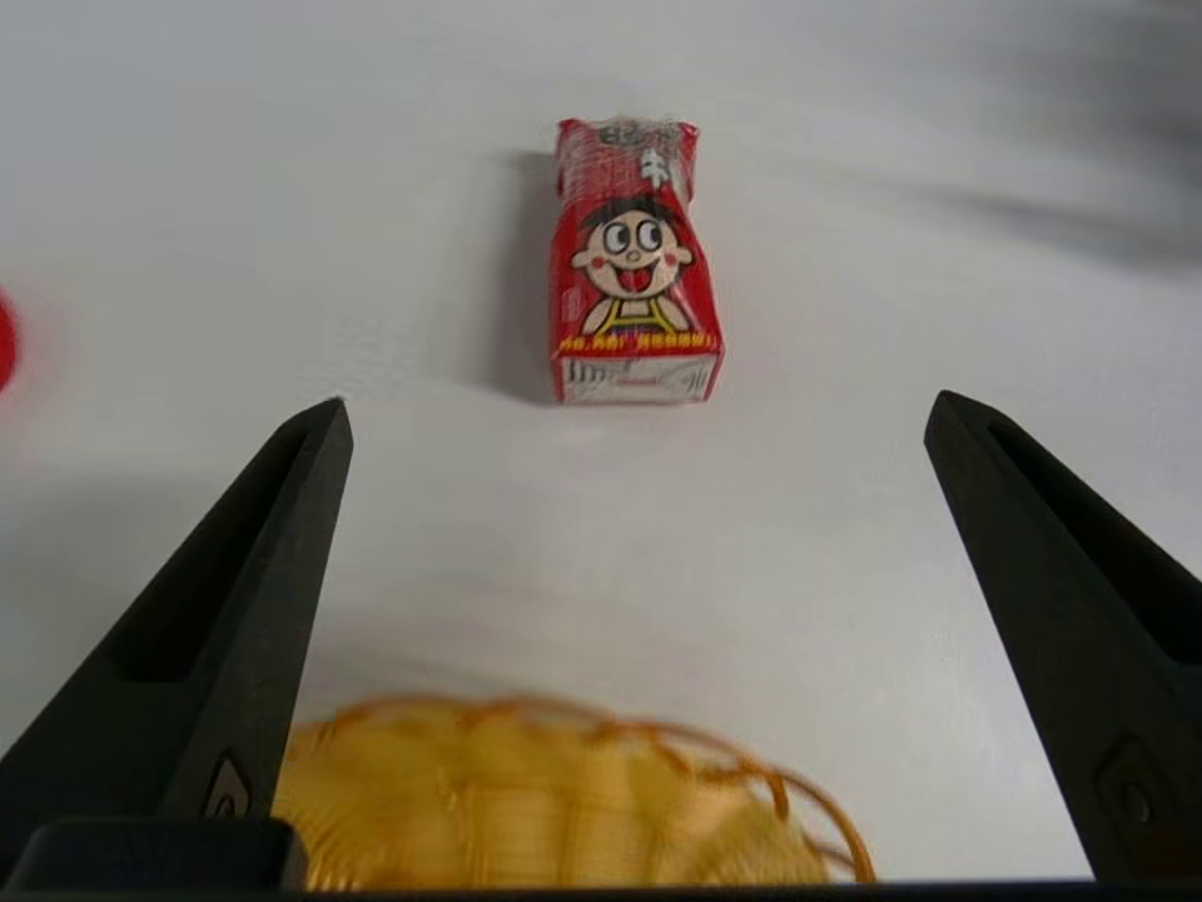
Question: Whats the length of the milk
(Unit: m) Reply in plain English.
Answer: 0.089 m end to end.

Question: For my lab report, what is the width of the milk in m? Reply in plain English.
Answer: I'd say 0.045 m.

